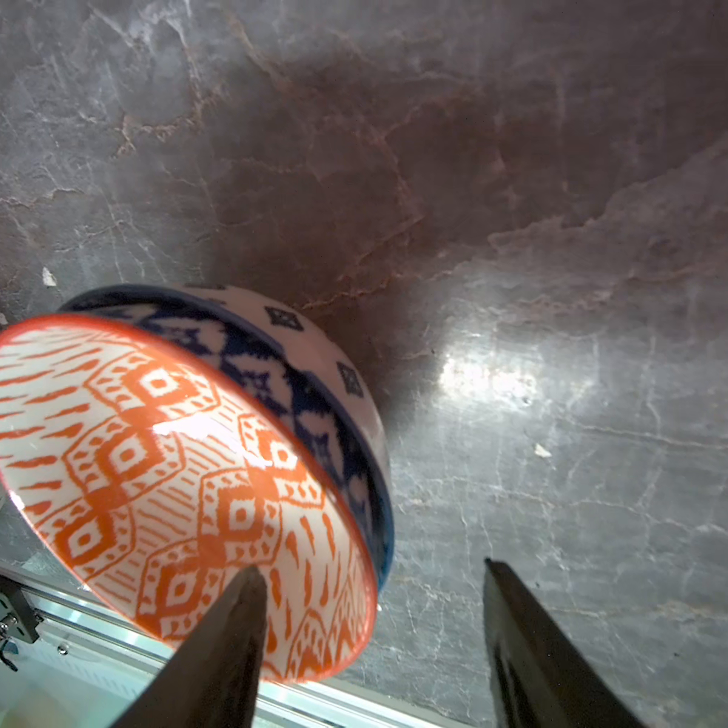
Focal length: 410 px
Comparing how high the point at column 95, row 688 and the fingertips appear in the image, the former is lower.
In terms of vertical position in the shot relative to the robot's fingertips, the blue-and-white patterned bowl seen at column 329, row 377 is further up.
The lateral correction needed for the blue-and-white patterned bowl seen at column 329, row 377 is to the left.
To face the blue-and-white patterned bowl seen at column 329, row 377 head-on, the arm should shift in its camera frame up.
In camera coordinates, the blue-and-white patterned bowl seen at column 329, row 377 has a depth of 4 in.
